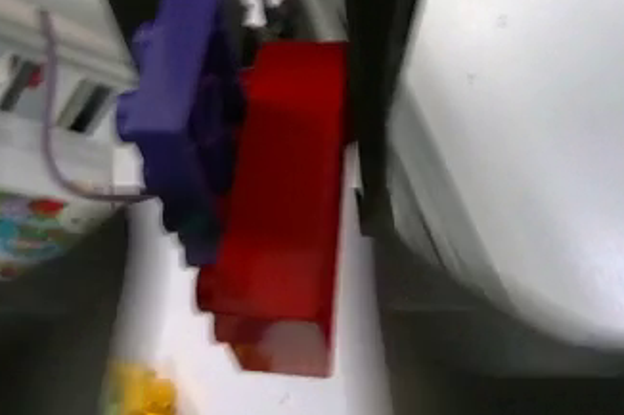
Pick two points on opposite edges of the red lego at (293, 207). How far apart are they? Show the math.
Actual size ~ 2.1 cm
Edges: (228, 203), (339, 210)
Apparent size = sqrt((339 - 228)**2 + (210 - 203)**2) = 111 px
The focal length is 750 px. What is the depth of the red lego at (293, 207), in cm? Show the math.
Depth = focal length * actual size / apparent size = 750 * 2.1 / 111 = 14.2 cm
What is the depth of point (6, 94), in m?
1.52
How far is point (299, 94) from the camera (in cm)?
15.4
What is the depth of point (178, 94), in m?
0.12
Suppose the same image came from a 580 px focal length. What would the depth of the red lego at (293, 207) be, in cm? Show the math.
Depth = focal length * actual size / apparent size = 580 * 2.1 / 111 = 11.0 cm
